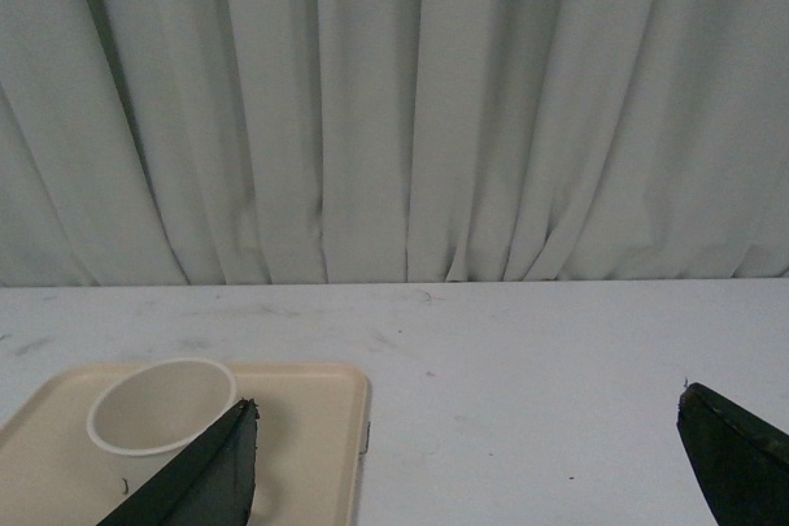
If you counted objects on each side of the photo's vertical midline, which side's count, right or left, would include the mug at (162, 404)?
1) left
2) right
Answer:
1
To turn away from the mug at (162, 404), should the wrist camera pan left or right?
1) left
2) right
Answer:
2
